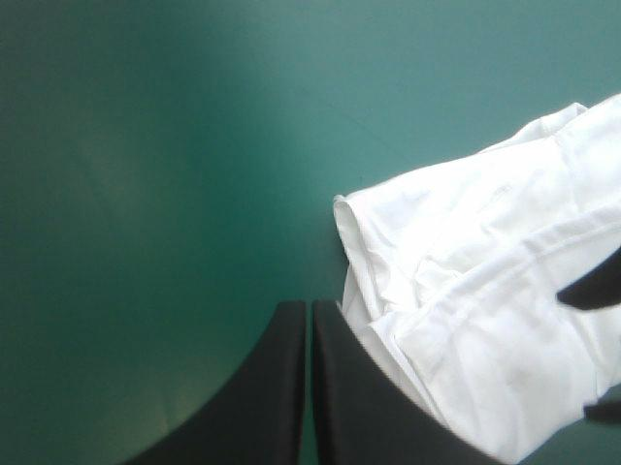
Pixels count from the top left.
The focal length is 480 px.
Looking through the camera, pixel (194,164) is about 40 cm away.
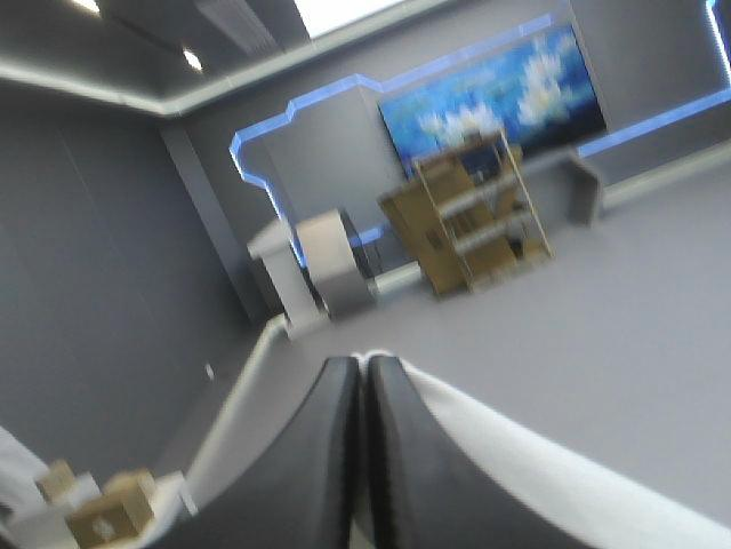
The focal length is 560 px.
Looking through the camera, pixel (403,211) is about 461 cm away.
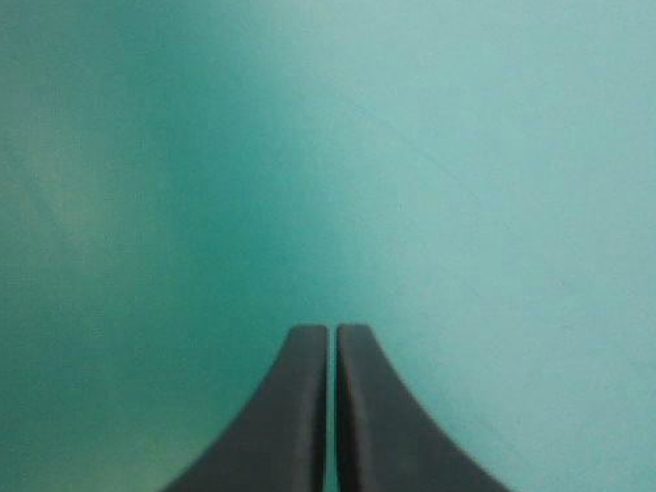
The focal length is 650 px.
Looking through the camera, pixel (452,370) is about 36 cm away.
